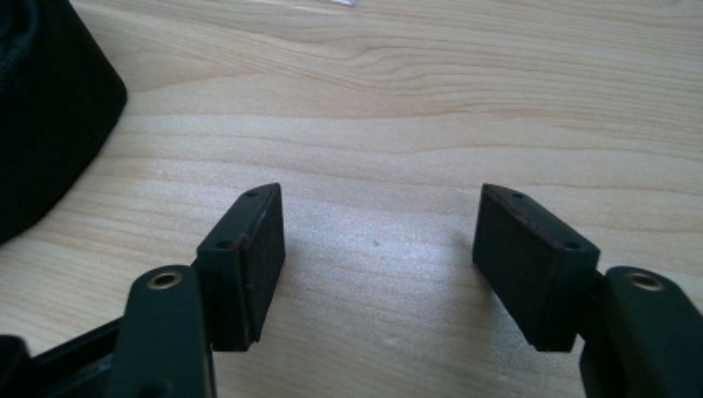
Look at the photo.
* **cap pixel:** [45, 106]
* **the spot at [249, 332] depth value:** 2.8 inches.
